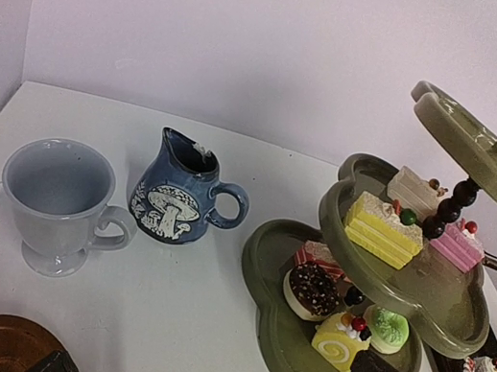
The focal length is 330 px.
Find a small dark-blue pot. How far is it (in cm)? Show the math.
Pixel: (180, 191)
Edges: (143, 173), (241, 222)
Size in the image = sqrt((241 - 143)^2 + (222 - 173)^2) = 110 px
Physical size ≈ 11.2 cm
Distance = focal length * physical size / size in the image = 330 * 11.2 / 110 = 33.6 cm
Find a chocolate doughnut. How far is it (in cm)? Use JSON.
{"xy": [310, 290], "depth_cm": 33.2}
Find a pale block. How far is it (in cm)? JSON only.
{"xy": [410, 188], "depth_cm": 31.2}
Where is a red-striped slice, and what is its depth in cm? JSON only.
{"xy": [319, 256], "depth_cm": 37.5}
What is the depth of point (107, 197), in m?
0.227
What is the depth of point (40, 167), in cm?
24.3
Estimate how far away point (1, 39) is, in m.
0.322
